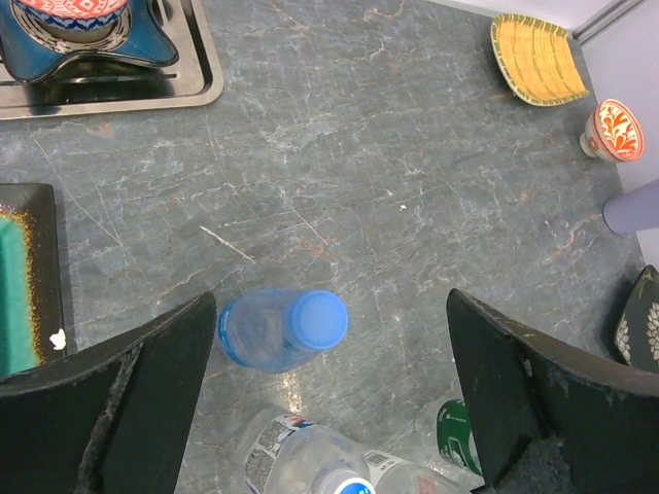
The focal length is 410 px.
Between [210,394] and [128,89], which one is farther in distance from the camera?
[128,89]

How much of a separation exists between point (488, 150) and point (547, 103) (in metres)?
0.147

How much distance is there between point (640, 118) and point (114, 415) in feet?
3.152

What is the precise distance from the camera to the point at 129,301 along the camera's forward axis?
1.231 ft

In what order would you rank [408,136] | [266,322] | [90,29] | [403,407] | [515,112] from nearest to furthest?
[266,322]
[90,29]
[403,407]
[408,136]
[515,112]

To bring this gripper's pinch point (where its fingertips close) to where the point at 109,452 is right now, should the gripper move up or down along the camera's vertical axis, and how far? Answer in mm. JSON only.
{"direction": "down", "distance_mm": 22}

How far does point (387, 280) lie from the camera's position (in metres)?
0.492

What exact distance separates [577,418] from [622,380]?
0.010 meters

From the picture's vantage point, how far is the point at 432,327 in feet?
1.649

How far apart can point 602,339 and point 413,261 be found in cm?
36.1

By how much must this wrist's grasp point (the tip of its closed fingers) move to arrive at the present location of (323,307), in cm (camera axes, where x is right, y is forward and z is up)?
(-0.5, 6.5, -1.3)

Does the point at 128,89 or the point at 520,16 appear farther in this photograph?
the point at 520,16

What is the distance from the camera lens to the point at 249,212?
0.442 meters

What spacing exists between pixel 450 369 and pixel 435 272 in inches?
4.86

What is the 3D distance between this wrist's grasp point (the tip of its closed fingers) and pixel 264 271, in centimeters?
29.4

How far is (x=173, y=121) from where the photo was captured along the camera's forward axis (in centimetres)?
43.1

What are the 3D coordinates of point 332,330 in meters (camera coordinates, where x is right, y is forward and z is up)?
(-0.002, 0.214, -0.044)

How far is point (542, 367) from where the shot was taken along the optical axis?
0.082 m

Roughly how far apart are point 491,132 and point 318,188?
1.062 ft

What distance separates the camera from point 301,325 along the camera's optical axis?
208 millimetres

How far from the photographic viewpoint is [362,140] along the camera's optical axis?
1.727 feet

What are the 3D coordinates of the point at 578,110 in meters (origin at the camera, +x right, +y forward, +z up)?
(0.451, 0.743, 0.257)

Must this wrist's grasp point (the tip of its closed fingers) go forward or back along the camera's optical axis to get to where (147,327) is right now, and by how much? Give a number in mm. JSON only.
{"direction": "back", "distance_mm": 43}

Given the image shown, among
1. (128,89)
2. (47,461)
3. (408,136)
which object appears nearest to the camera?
(47,461)

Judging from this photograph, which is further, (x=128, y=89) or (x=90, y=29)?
(x=128, y=89)

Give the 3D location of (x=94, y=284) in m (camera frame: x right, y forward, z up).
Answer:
(-0.221, 0.366, -0.033)

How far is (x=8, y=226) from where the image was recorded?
0.339 meters
